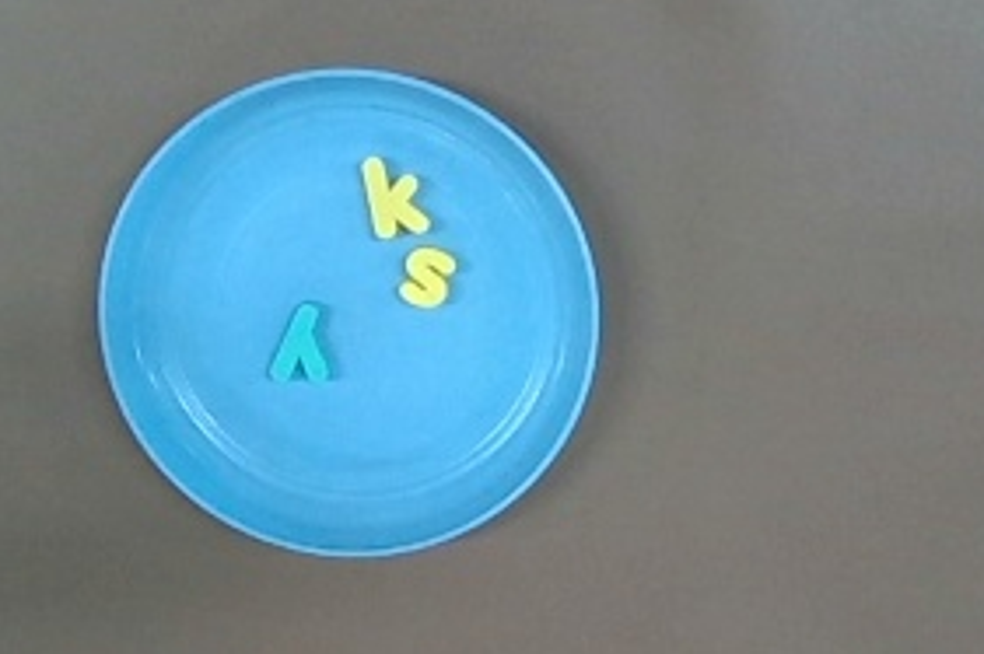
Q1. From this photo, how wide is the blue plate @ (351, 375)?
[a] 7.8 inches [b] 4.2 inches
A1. a

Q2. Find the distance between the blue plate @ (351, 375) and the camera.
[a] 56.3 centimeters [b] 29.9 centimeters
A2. a

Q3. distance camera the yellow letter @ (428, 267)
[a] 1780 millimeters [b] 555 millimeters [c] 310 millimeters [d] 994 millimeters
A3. b

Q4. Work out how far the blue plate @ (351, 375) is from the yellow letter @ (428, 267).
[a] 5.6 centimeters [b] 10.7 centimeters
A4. a

